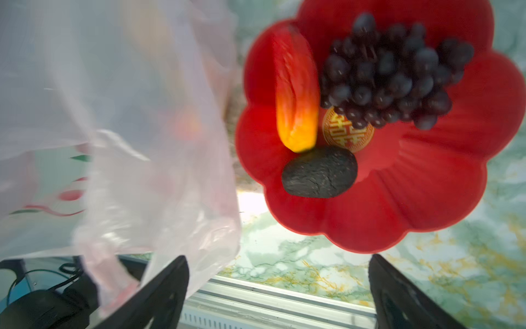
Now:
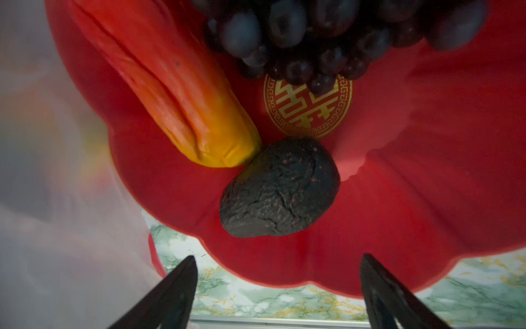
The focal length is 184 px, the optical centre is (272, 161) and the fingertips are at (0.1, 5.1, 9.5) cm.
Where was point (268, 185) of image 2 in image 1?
[324, 164]
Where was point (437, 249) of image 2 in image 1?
[397, 227]
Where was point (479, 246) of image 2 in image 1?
[420, 228]
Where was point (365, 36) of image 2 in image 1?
[389, 112]
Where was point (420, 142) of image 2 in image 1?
[401, 172]
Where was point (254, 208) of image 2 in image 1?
[310, 174]
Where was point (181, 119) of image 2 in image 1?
[291, 115]
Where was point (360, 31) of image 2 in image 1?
[388, 109]
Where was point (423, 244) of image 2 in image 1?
[391, 224]
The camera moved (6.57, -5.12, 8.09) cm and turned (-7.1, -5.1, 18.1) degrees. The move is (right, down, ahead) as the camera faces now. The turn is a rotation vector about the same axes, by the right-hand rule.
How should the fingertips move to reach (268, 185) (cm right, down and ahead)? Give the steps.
Match in image 1: (324, 164)
Lens distortion: small
Corrected for the turn = (324, 164) rotated by (7.1, 5.1, -18.1) degrees = (337, 122)
Disparity in x = 337 - 268 = 69 px
Pixels from centre = 337 - 272 = 65 px
Depth = (focal length × move right - pixels from centre × move ahead) / disparity = (184 × 6.57 - 65 × 8.09) / 69 = (1208.88 - 525.85) / 69 = 683.03 / 69 = 9.9 cm
Right of the camera = (x - centre x) × depth / focal length = (268 - 272) × 9.9 / 184 = -0.2 cm
Down from the camera = (y - centre y) × depth / focal length = (185 - 161) × 9.9 / 184 = 1.3 cm
From the fingertips = (right, down, depth) - fingertips = (-0.2, 1.3, 9.9) - (0.1, 5.1, 9.5) = (-0.3, -3.8, 0.4) cm
Would the fingertips close on that exact spot? no
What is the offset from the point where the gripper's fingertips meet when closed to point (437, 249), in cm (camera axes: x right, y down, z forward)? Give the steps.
Match in image 1: (397, 227)
Lens distortion: small
Corrected for the turn = (397, 227) rotated by (7.1, 5.1, -18.1) degrees = (431, 160)
Disparity in y = 160 - 249 = -89 px
Pixels from centre = 160 - 161 = -1 px
Depth = (focal length × move down - pixels from centre × move ahead) / disparity = (184 × (-5.12) - (-1) × 8.09) / (-89) = (-942.08 - (-8.09)) / (-89) = -933.99 / (-89) = 10.5 cm
Right of the camera ≈ 9.4 cm
Down from the camera ≈ 4.7 cm
From the fingertips = (right, down, depth) - fingertips = (9.4, 4.7, 10.5) - (0.1, 5.1, 9.5) = (9.3, -0.4, 1.0) cm
Would the fingertips close on that exact spot? no
